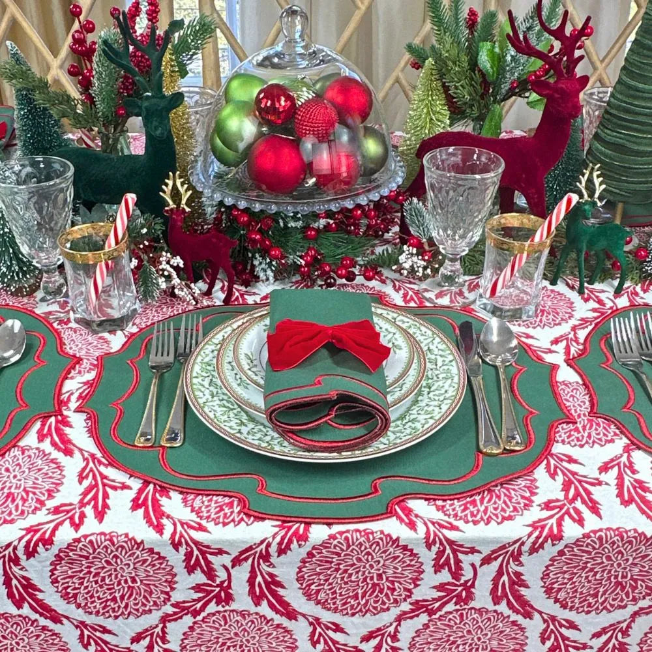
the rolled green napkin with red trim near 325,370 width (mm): 113
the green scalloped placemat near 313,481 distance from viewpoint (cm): 107.8
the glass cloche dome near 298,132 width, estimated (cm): 23.7
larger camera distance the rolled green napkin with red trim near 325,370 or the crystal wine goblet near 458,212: crystal wine goblet
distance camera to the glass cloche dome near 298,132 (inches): 54.5
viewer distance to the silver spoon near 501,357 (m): 1.229
